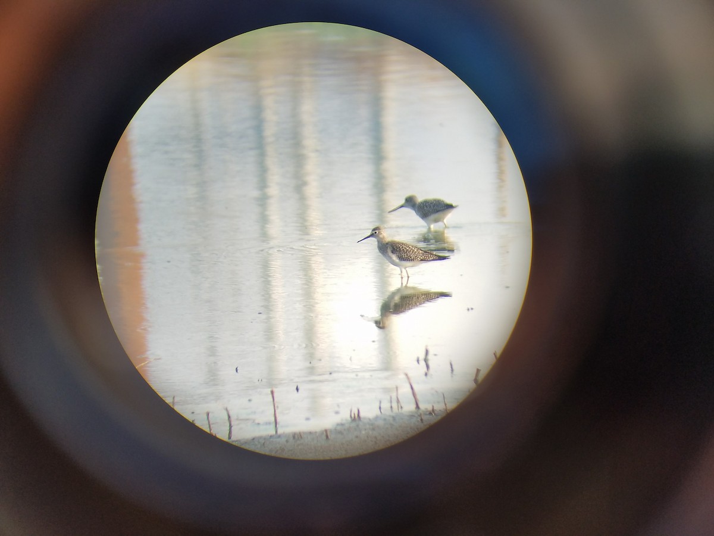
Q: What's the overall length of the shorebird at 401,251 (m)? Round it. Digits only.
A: 0.2
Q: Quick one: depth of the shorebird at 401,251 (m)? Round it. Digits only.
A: 1.6
